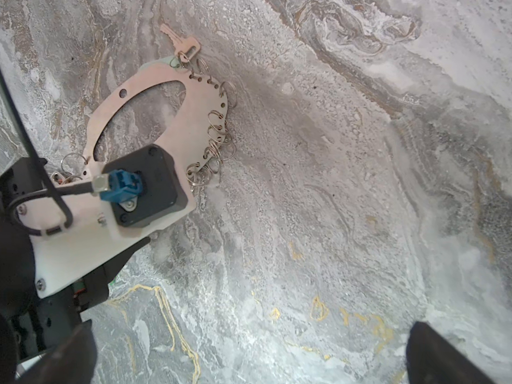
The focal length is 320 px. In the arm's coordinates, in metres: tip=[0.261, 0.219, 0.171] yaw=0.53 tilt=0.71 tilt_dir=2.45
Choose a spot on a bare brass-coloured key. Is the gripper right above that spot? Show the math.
Bare brass-coloured key: pixel (181, 40)
Going straight down, the gripper lands at: (302, 270)
Gap right in the image ≈ -0.110 m
Gap up in the image ≈ 0.198 m
Image right, in the arm's axes = (cos(yaw), sin(yaw)) = (cos(0.53), sin(0.53)) = (0.863, 0.506)
Image up, in the arm's axes = (-sin(yaw), cos(yaw)) = (-0.506, 0.863)
Move = gap right * image right + gap up * image up = -0.110 * (0.863, 0.506) + 0.198 * (-0.506, 0.863) = (-0.195, 0.115) m
Goal = tip + move = (0.261, 0.219) + (-0.195, 0.115) = (0.066, 0.334) m
Distance to move = sqrt((-0.195)^2 + 0.115^2) = 0.226 m
Lined up (within 0.02 m)? 0.226 >= 0.02, so no
